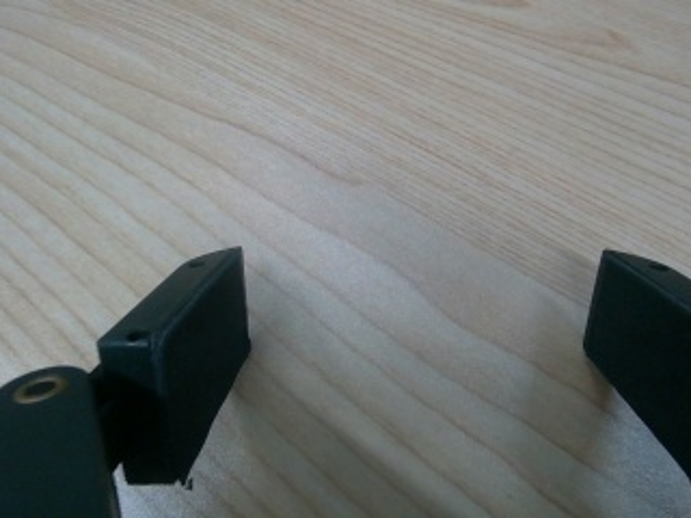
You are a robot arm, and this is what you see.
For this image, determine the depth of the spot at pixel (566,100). 13.3 cm.
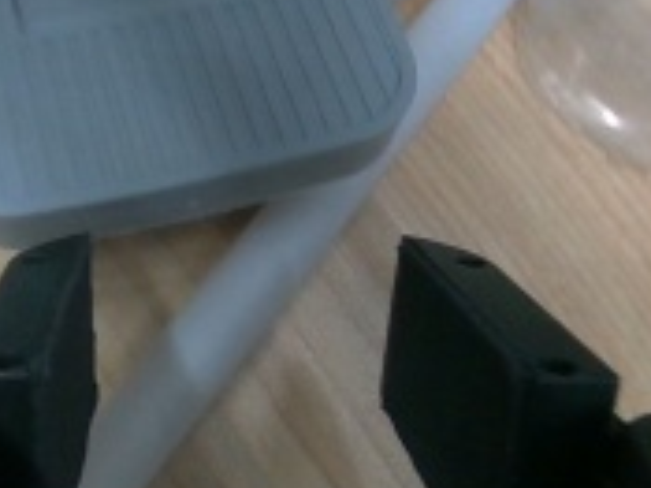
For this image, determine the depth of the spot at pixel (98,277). 12.4 cm.
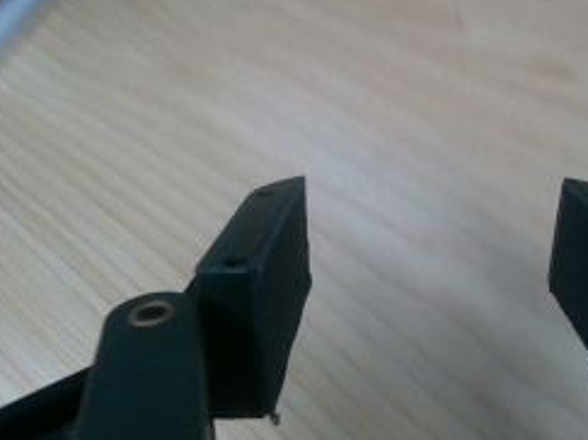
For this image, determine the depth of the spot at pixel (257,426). 14.5 cm.
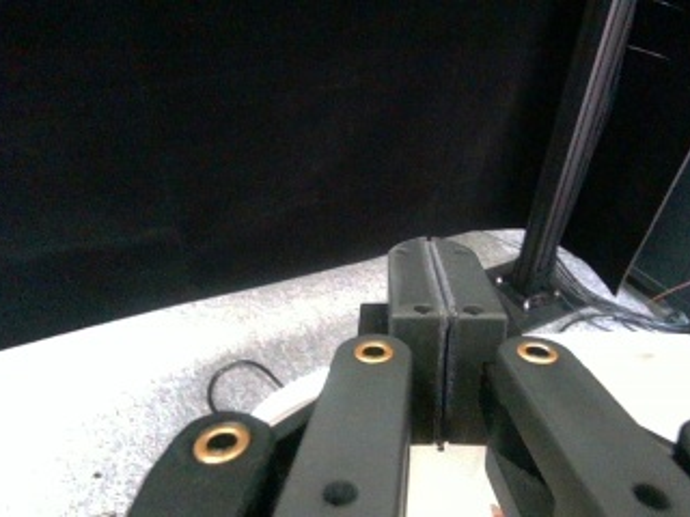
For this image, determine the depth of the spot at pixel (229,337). 141.9 cm.
